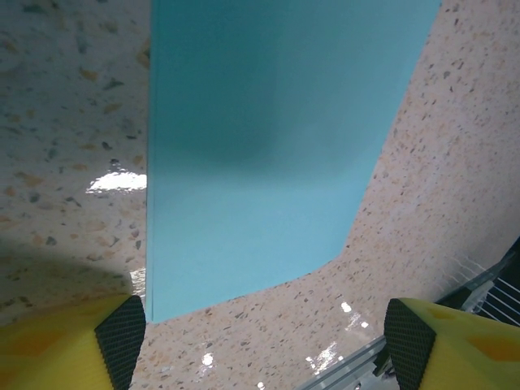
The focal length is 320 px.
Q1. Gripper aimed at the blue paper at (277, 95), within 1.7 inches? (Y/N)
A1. N

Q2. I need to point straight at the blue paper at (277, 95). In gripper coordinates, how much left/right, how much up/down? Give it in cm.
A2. 0.3 centimetres to the right and 5.7 centimetres up

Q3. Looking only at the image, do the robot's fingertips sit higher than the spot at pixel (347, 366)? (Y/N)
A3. Y

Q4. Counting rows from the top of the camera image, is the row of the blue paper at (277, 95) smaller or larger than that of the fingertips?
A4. smaller

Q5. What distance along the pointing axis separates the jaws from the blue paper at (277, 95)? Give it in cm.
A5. roughly 2.3 centimetres

